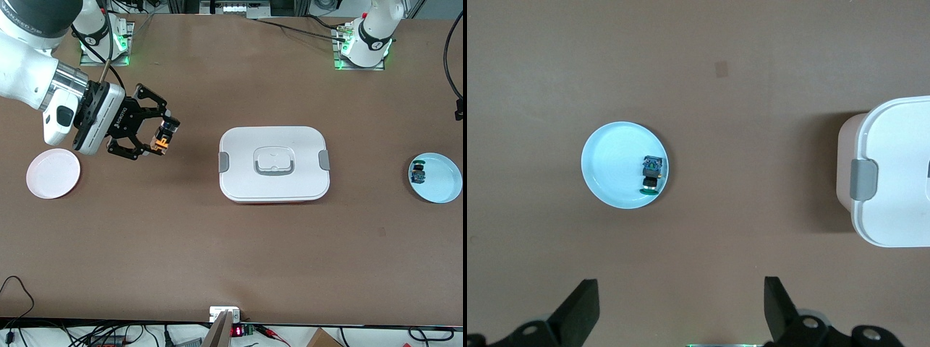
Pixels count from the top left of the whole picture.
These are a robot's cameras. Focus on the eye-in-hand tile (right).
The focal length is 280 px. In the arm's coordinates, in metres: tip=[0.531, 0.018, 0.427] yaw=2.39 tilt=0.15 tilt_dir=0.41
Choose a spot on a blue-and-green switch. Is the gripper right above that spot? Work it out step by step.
Blue-and-green switch: pixel (652, 173)
Where the gripper would land: (708, 159)
Offset right in the picture ≈ -0.113 m
Offset up in the picture ≈ -0.024 m
Picture right, in the arm's axes = (cos(yaw), sin(yaw)) = (cos(2.39), sin(2.39)) = (-0.731, 0.683)
Picture up, in the arm's axes = (-sin(yaw), cos(yaw)) = (-0.683, -0.731)
Move = offset right * picture right + offset up * picture up = -0.113 * (-0.731, 0.683) + (-0.024) * (-0.683, -0.731) = (0.099, -0.060) m
Goal = tip + move = (0.531, 0.018) + (0.099, -0.060) = (0.630, -0.042) m
Distance to move = sqrt(0.099^2 + (-0.060)^2) = 0.116 m
Lined up (within 0.02 m)? 0.116 >= 0.02, so no
